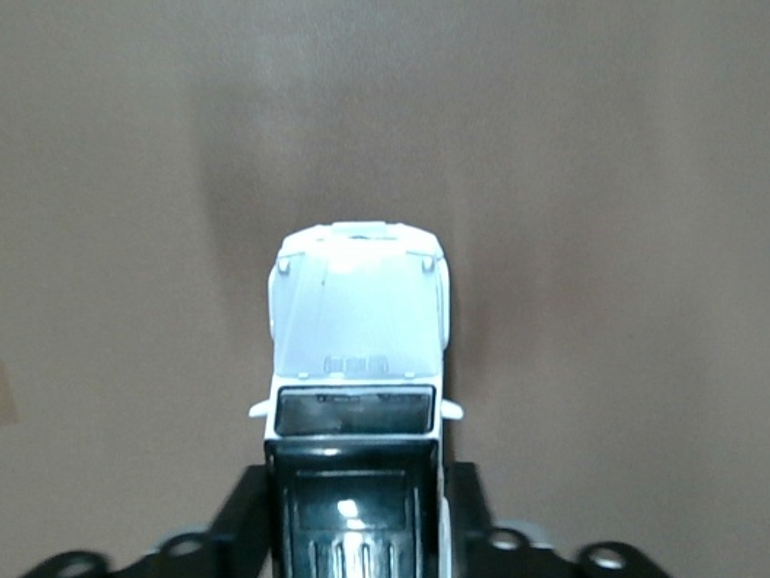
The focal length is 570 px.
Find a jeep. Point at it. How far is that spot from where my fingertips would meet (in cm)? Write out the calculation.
Where the fingertips would meet: at (362, 493), depth ≈ 16.4 cm
Jeep: at (355, 332), depth ≈ 14.9 cm
Ahead = object depth − fingertip depth = 14.9 − 16.4 = -1.5 cm
Right of the fingertips ≈ -0.1 cm
Down from the fingertips ≈ -4.8 cm
Straight-line distance = √(ahead² + right² + down²) = √((-1.5)² + (-0.1)² + (-4.8)²) = 5.0 cm
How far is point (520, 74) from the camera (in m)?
0.168
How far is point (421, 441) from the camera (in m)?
0.139
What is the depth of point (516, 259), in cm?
17.6
